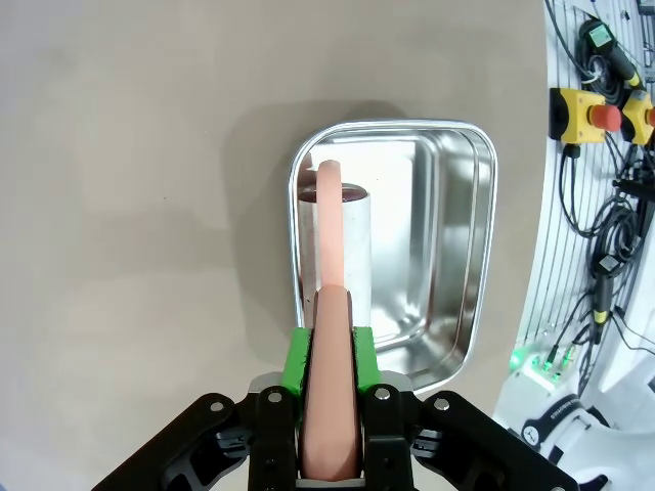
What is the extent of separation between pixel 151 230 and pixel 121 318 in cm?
6.6

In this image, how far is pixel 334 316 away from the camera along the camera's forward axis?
14.2 cm

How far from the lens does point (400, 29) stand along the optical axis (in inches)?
8.32

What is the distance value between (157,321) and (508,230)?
288 mm

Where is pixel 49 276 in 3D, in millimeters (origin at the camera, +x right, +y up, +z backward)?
(-179, -16, -194)

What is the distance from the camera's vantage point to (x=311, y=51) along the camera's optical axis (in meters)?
0.20

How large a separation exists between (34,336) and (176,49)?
0.702 ft

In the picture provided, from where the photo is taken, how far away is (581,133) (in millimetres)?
414

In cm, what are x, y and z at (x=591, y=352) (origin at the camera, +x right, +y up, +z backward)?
(58.9, -22.5, -66.1)

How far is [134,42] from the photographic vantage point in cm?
16.8

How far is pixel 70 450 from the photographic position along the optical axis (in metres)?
0.24

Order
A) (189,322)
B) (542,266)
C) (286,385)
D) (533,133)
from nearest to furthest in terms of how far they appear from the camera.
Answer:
1. (286,385)
2. (189,322)
3. (533,133)
4. (542,266)

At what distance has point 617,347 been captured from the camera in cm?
71.8

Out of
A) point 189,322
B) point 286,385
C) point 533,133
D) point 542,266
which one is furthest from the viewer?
point 542,266

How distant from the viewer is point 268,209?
0.23 metres

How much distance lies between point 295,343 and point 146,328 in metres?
0.14

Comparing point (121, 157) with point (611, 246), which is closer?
point (121, 157)

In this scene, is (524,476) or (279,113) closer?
(524,476)

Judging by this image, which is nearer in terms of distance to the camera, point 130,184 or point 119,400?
point 130,184

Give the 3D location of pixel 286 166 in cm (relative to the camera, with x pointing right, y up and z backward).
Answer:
(-2.4, 5.2, -22.3)

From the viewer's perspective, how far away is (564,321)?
63.5 cm

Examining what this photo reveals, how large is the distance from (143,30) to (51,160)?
0.304 feet

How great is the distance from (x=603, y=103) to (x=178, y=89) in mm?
543
